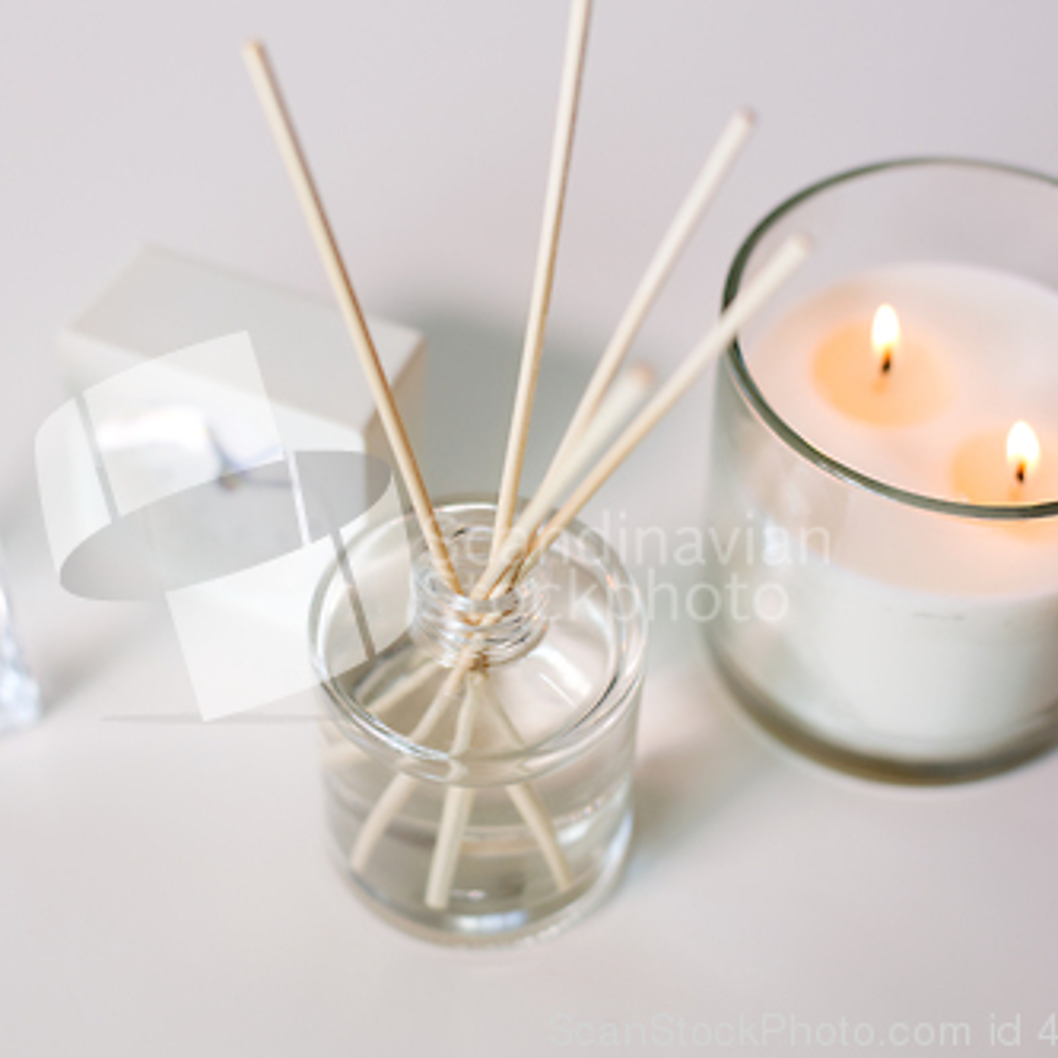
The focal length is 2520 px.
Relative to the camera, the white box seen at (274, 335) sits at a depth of 55.3 cm.
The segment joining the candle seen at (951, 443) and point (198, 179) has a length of 22.7 cm.
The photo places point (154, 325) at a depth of 55.5 cm.
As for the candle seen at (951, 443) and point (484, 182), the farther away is point (484, 182).
